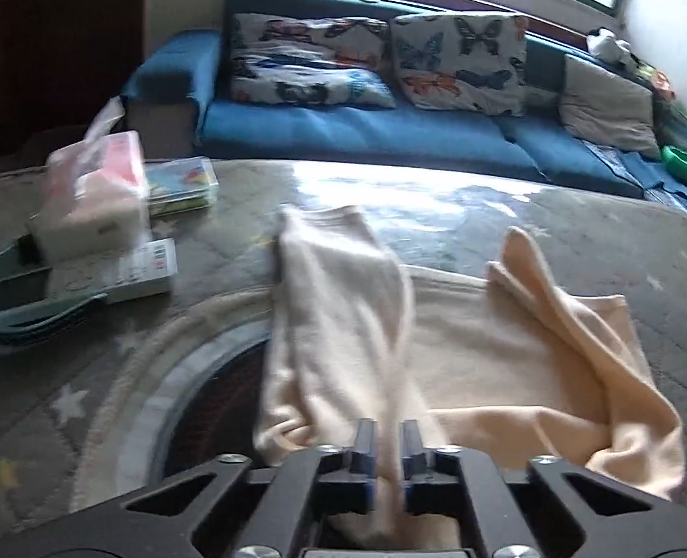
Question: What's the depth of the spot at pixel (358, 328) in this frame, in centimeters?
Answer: That's 29.0 cm.

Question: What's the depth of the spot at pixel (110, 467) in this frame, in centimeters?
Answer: That's 20.2 cm.

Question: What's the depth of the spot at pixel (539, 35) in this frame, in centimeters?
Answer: That's 186.4 cm.

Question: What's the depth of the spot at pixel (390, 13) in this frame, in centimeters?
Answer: That's 165.1 cm.

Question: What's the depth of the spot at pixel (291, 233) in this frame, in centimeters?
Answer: That's 33.8 cm.

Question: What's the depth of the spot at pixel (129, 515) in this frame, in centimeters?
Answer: That's 6.4 cm.

